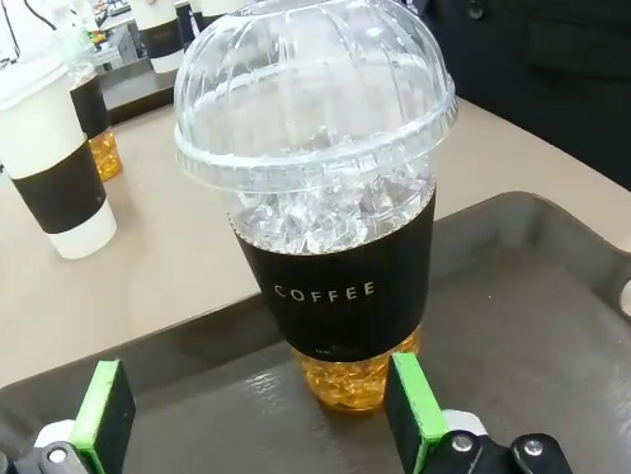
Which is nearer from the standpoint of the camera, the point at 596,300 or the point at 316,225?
the point at 316,225

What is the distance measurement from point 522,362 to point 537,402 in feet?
0.087

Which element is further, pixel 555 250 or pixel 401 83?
pixel 555 250

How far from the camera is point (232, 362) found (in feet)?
0.881

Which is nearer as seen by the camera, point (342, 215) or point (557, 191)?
point (342, 215)

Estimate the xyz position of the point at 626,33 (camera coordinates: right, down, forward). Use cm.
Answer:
(28.1, -17.9, 32.0)

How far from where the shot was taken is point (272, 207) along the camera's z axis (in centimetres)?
13.6

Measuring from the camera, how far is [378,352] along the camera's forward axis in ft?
0.591

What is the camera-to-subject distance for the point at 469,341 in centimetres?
24.1

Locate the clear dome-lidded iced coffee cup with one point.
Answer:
(325, 239)

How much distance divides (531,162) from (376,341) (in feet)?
0.849

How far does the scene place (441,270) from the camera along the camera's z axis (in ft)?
0.941

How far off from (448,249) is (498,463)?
207 millimetres

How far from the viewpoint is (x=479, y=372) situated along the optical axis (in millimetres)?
221

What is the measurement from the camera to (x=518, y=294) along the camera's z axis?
0.831 ft

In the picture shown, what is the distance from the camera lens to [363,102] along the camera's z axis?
0.396 ft

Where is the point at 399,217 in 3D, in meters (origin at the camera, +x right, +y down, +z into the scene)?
(0.026, -0.006, 0.141)

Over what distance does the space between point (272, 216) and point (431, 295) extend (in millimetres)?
171
